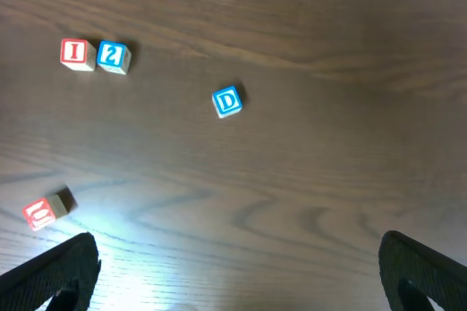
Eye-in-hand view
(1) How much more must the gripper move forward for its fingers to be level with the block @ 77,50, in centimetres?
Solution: 29.4
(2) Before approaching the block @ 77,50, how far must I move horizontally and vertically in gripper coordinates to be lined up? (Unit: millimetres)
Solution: left by 193 / up by 35
